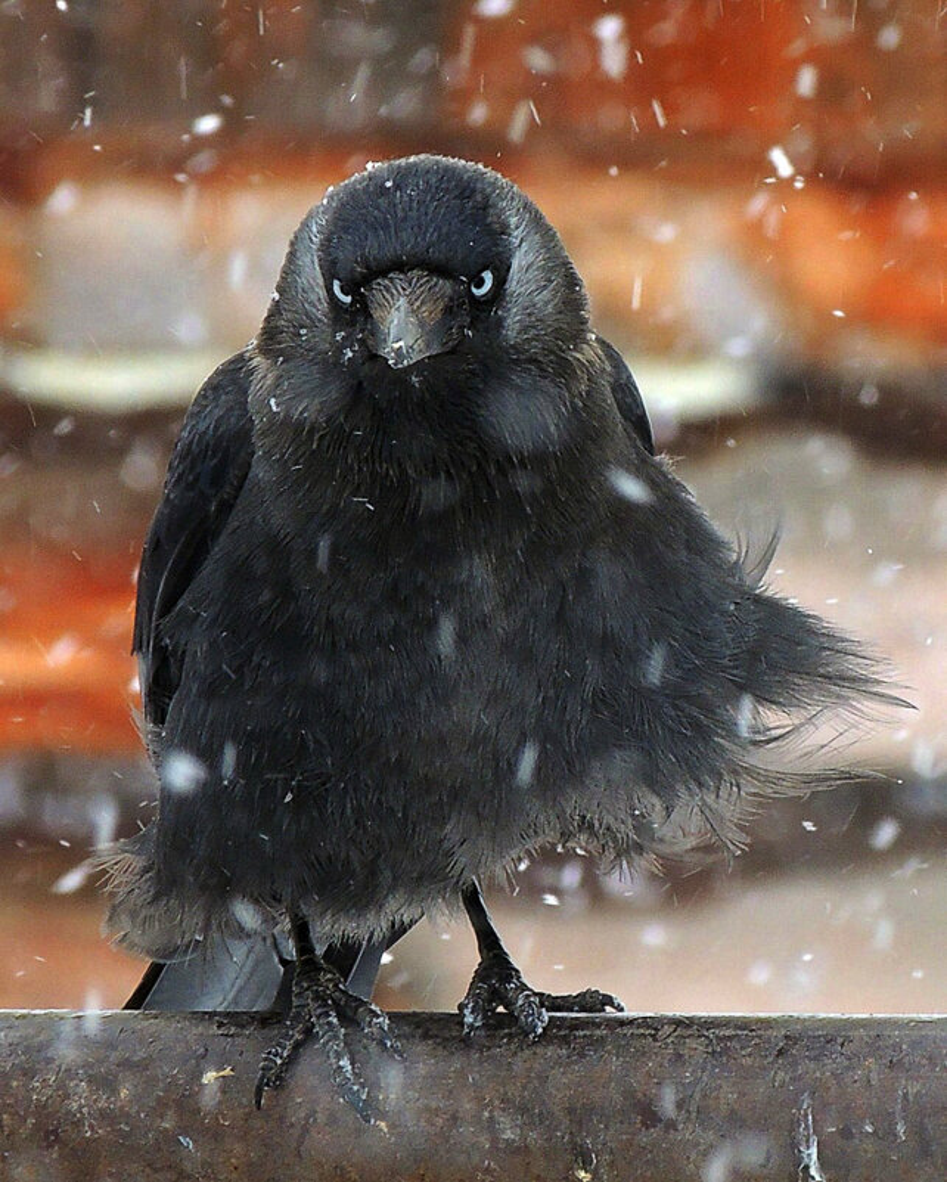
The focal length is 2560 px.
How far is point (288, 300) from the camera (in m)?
0.596
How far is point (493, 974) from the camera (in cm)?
61.7
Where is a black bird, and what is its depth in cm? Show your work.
Location: (434, 614)
Edges: (353, 1101), (508, 186)
Apparent size = sqrt((508 - 353)**2 + (1101 - 186)**2) = 928 px
Real size ~ 21.5 cm
Depth = focal length * real size / apparent size = 2560 * 21.5 / 928 = 59.3 cm
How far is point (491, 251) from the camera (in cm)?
56.7
